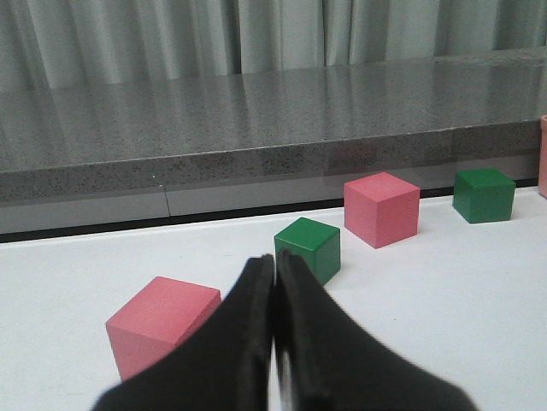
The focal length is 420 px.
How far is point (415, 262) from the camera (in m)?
0.441
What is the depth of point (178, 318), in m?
0.302
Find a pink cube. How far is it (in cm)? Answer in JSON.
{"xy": [162, 324], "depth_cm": 29.8}
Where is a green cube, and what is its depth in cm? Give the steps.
Location: (308, 246)
Endpoints: (283, 229), (340, 262)
Size in the image = √((340 − 283)² + (262 − 229)²) = 66 px
Real size ≈ 6.8 cm
Depth = focal length × real size / size in the image = 420 × 6.8 / 66 = 43.3 cm
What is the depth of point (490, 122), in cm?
54.2
